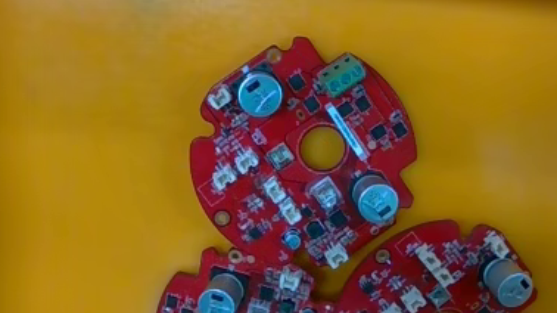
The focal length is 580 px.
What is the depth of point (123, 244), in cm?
25.7
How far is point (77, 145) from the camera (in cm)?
24.5
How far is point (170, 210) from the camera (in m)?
0.253
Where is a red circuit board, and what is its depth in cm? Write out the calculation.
Position in the image: (232, 176)
Edges: (215, 223), (390, 87)
Size in pixels = √((390 - 215)² + (223 - 87)²) = 222 px
Actual size ≈ 9.1 cm
Depth = focal length · actual size / size in pixels = 580 · 9.1 / 222 = 23.8 cm
